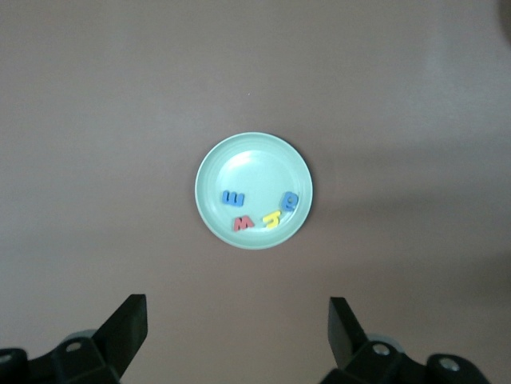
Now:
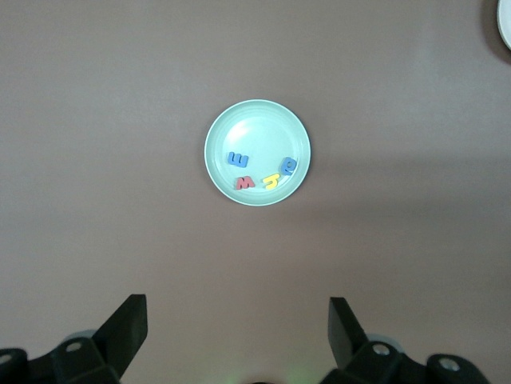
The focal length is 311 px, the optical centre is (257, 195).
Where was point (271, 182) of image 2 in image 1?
[271, 220]
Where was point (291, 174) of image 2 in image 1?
[293, 209]
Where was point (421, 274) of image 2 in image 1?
[457, 312]
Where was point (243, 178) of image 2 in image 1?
[240, 218]
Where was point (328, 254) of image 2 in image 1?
[344, 294]
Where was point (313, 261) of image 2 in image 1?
[327, 303]
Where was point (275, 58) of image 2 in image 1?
[264, 85]
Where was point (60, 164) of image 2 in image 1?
[49, 216]
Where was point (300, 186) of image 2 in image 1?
[305, 221]
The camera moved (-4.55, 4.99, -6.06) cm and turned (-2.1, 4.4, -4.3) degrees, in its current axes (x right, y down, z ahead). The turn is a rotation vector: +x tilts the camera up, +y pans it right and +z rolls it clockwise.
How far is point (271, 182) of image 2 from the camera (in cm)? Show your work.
Same point in image 1: (271, 220)
Lens distortion: small
Without the rotation = (271, 220) rotated by (2.1, -4.4, 4.3) degrees = (246, 209)
Shift in y = 209 - 182 = 27 px
Pixels from centre = 209 - 195 = 14 px
Depth = (focal length × move down - pixels from centre × move ahead) / shift = (311 × 4.99 - 14 × (-6.06)) / 27 = (1551.89 - (-84.84)) / 27 = 1636.73 / 27 = 60.6 cm
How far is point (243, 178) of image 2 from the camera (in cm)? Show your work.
Same point in image 1: (240, 218)
Lens distortion: small
Without the rotation = (240, 218) rotated by (2.1, -4.4, 4.3) degrees = (215, 204)
Shift in x = 215 - 243 = -28 px
Pixels from centre = 215 - 257 = -42 px
Depth = (focal length × move right - pixels from centre × move ahead) / shift = (311 × (-4.55) - (-42) × (-6.06)) / (-28) = (-1415.05 - 254.52) / (-28) = -1669.57 / (-28) = 59.6 cm
